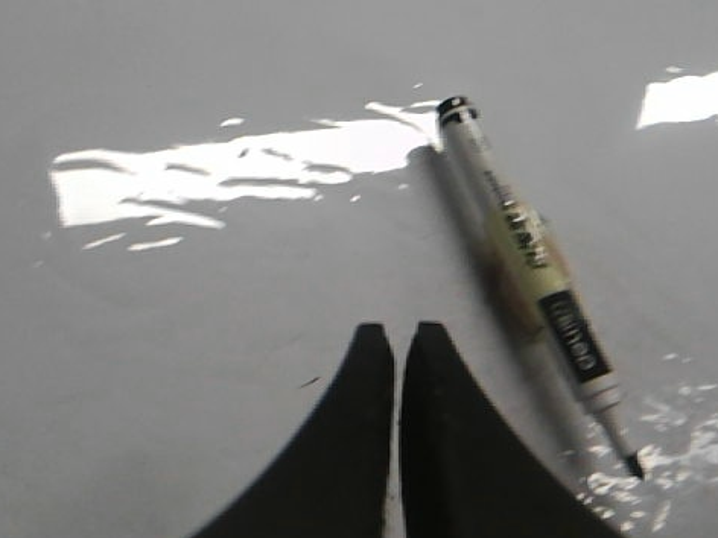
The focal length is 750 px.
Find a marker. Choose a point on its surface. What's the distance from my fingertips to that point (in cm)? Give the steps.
Where the fingertips would meet: pixel (397, 377), depth ≈ 11.6 cm
Marker: pixel (528, 259), depth ≈ 24.9 cm
Ahead = object depth − fingertip depth = 24.9 − 11.6 = 13.3 cm
Right of the fingertips ≈ 4.3 cm
Down from the fingertips ≈ -0.1 cm
Total distance = √(ahead² + right² + down²) = √(13.3² + 4.3² + (-0.1)²) = 14.0 cm
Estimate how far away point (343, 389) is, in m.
0.091
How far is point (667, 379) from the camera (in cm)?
27.3
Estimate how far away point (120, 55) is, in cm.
26.7
